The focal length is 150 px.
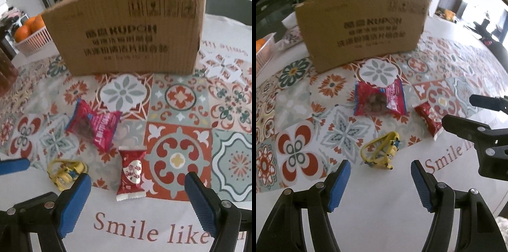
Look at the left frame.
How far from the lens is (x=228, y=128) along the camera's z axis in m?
0.176

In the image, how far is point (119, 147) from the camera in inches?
7.75

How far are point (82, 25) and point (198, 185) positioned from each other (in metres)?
0.235

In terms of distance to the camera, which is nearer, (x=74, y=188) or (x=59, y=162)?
(x=74, y=188)

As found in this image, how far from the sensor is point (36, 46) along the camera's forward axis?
0.400 m

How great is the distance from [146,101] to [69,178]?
156 mm

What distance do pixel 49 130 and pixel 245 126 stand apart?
323 mm

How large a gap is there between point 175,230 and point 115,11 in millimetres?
280

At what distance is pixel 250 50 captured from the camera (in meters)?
0.249

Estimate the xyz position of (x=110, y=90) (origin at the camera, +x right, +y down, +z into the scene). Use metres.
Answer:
(-0.026, -0.060, 0.245)

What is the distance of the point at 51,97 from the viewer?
273 millimetres

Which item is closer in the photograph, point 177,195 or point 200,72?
point 177,195

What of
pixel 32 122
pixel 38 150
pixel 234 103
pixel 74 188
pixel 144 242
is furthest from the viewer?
pixel 32 122

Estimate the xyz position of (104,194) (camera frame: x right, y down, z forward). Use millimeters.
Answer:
(-28, 85, 171)

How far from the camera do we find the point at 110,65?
0.243 m

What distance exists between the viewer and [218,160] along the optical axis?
16.1cm

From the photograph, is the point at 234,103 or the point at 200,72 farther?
the point at 200,72

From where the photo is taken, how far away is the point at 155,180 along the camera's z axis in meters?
0.167

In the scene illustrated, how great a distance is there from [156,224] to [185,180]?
0.262 ft

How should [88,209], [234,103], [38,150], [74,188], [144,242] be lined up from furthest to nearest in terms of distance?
1. [38,150]
2. [234,103]
3. [88,209]
4. [144,242]
5. [74,188]

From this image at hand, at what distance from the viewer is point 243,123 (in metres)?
0.174

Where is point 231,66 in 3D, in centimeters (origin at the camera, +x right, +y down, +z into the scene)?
(21.3, -12.7, 22.9)

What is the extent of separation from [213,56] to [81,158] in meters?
0.320
